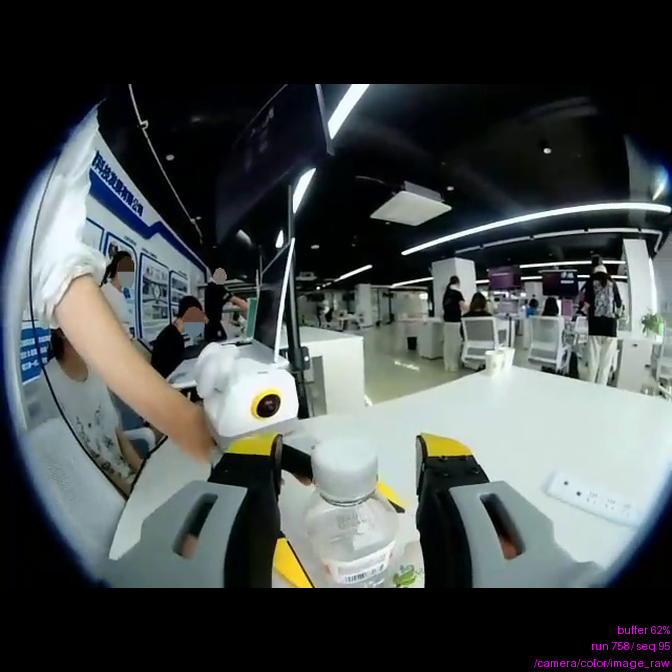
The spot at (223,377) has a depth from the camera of 14.5 cm.
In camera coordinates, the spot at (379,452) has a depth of 35.0 cm.
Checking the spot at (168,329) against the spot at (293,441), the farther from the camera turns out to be the spot at (168,329).
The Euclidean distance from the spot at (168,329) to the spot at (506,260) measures 627.5 cm.
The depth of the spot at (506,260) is 414.3 cm.
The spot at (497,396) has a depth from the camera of 49.5 cm.
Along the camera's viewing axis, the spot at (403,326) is 499.2 cm out.
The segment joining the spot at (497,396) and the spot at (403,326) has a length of 461.2 cm.
